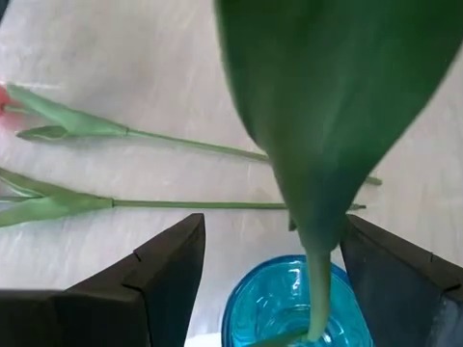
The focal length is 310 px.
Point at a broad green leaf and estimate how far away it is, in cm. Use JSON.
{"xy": [49, 133], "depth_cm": 24.6}
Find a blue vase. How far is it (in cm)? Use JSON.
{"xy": [272, 299], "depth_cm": 19.9}
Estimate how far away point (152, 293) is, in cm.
6.1
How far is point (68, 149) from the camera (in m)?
0.24
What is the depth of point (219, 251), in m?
0.22
